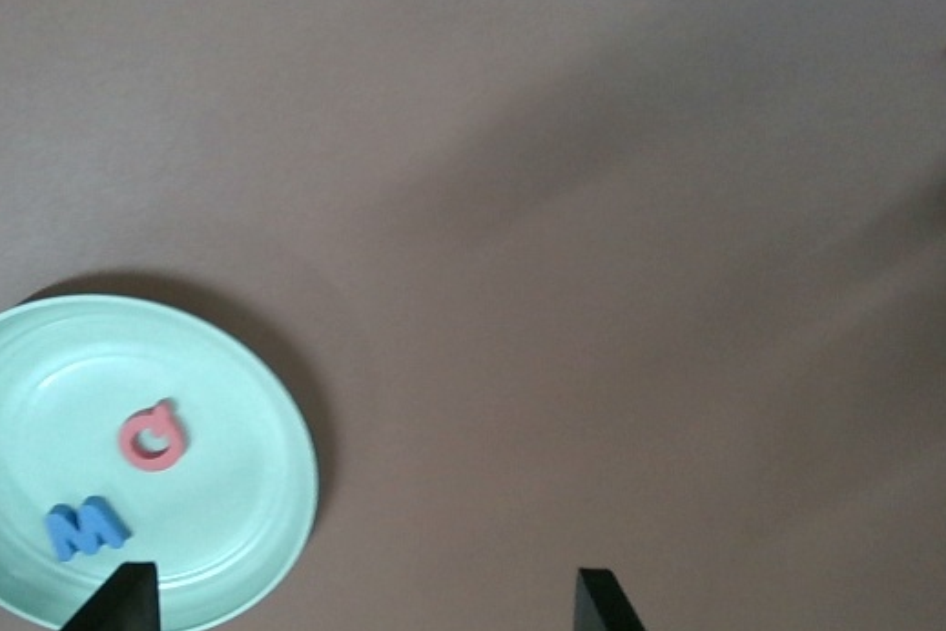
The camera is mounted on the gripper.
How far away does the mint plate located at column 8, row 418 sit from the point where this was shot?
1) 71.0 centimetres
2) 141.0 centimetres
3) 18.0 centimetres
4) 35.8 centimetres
4
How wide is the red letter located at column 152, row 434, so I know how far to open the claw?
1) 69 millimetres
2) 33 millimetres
2
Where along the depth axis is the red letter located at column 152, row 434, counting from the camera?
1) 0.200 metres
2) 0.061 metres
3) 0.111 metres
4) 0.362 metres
4
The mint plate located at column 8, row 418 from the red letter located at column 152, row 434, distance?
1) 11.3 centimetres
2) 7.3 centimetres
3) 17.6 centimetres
2
